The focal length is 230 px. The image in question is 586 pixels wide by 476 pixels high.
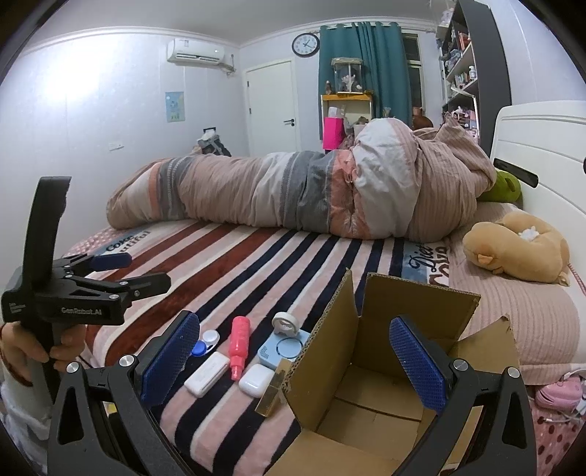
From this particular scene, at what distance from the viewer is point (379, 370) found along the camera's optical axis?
279 mm

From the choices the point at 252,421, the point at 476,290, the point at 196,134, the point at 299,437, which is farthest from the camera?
the point at 196,134

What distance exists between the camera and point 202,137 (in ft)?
7.47

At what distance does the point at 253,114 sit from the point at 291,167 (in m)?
3.12

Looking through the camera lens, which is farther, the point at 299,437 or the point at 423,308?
the point at 423,308

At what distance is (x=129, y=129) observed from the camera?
165.0cm

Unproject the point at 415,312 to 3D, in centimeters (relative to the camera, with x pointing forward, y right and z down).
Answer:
(21.2, 13.4, 6.8)

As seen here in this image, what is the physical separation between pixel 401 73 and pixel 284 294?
293.0 centimetres

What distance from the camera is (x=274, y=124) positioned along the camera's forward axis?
3031 millimetres

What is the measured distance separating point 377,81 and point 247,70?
202.2 cm

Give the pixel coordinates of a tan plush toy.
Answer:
(516, 247)

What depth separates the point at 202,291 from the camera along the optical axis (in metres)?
0.48

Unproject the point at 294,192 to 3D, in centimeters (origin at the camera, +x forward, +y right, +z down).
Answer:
(64.7, 0.7, -16.9)

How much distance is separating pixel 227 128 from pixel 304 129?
1.13 metres

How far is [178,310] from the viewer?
1.396ft

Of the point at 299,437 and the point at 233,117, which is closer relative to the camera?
the point at 299,437

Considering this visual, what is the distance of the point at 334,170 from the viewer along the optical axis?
608 millimetres

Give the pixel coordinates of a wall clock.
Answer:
[305, 44]

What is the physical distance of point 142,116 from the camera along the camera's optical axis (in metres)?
1.73
